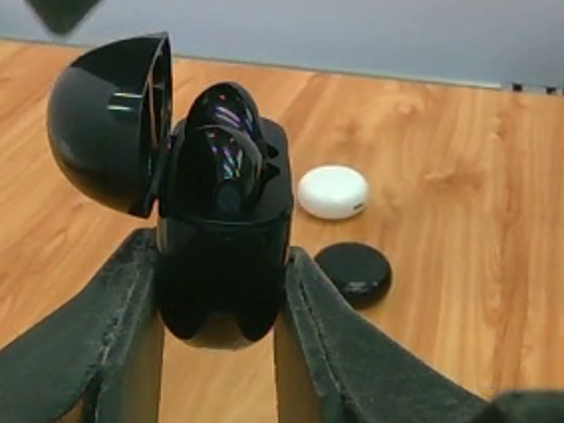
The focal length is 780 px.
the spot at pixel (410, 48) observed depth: 80cm
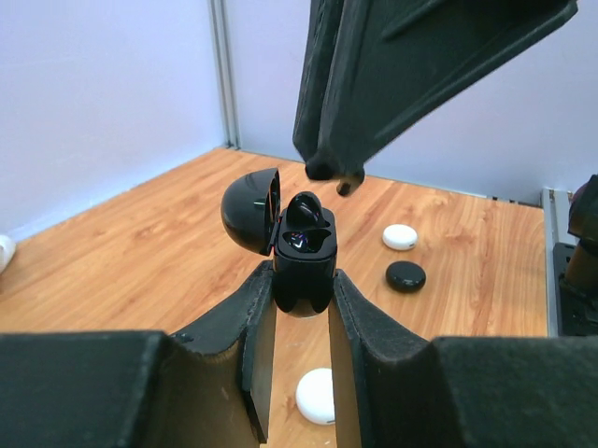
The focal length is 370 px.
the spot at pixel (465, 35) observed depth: 10cm
